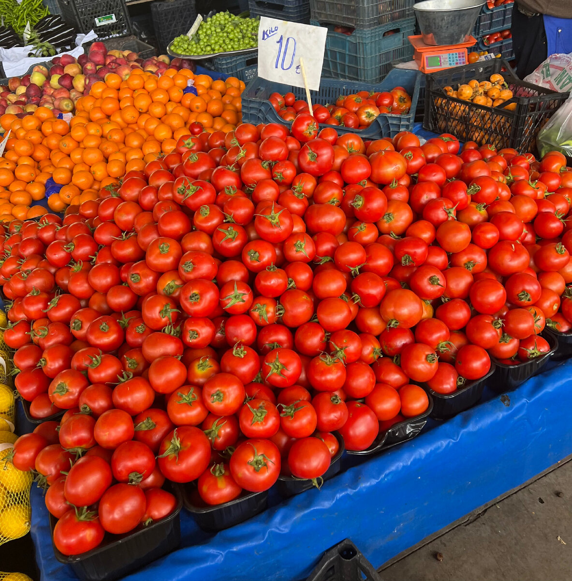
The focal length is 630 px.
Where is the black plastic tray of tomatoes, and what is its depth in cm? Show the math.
Pixel: (224, 509)
Edges: (185, 508), (267, 507)
Span in the image = sqrt((267 - 185)^2 + (508 - 507)^2) = 82 px
True span: about 12.9 cm
Depth = focal length * true span / span in the image = 630 * 12.9 / 82 = 99.1 cm
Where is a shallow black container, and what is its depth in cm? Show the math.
Pixel: (398, 433)
Edges: (348, 452), (432, 410)
Span in the image = sqrt((432 - 348)^2 + (452 - 410)^2) = 94 px
True span: about 16.0 cm
Depth = focal length * true span / span in the image = 630 * 16.0 / 94 = 107.2 cm
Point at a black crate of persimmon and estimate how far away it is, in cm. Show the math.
Pixel: (488, 105)
Edges: (425, 96), (551, 114)
Span in the image = sqrt((551 - 425)^2 + (114 - 96)^2) = 127 px
True span: about 34.0 cm
Depth = focal length * true span / span in the image = 630 * 34.0 / 127 = 168.7 cm
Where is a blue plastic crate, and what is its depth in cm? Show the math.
Pixel: (330, 95)
Edges: (242, 99), (416, 101)
Span in the image = sqrt((416 - 242)^2 + (101 - 99)^2) = 174 px
True span: about 47.8 cm
Depth = focal length * true span / span in the image = 630 * 47.8 / 174 = 173.1 cm
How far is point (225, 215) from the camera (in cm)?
112.3
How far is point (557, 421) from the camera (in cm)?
121.8
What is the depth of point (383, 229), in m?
1.17
